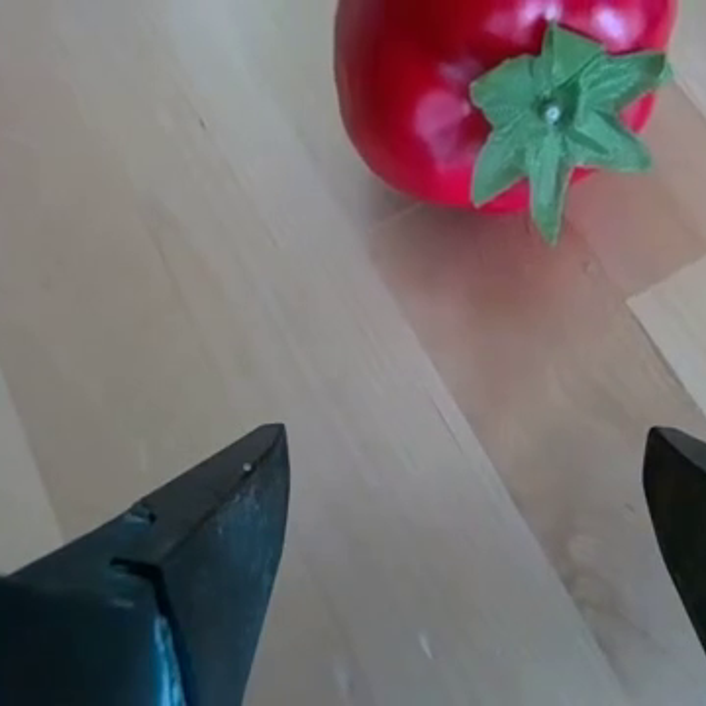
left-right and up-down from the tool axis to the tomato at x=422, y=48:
left: 1 centimetre and up: 7 centimetres
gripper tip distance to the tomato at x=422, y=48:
8 centimetres
